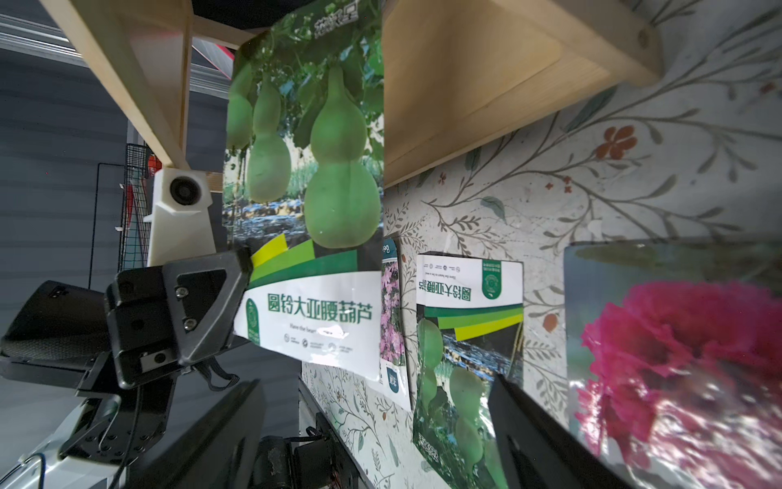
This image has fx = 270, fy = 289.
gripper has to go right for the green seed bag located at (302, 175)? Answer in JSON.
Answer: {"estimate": false}
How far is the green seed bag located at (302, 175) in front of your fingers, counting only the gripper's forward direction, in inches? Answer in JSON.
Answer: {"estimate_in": 3.2}
